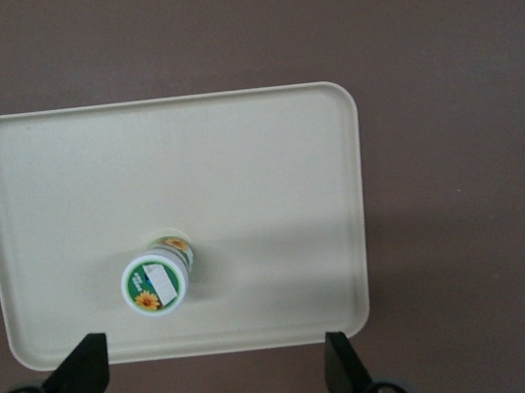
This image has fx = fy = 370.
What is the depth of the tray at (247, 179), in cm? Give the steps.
Actual size ≈ 27.2 cm
Edge pixels: (160, 100), (188, 355)
Size in the image = sqrt((188 - 160)^2 + (355 - 100)^2) = 257 px
Depth = focal length * actual size / size in the image = 370 * 27.2 / 257 = 39.2 cm
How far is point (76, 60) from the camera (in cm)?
36.4
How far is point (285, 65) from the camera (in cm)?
36.9
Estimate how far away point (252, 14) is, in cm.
36.2
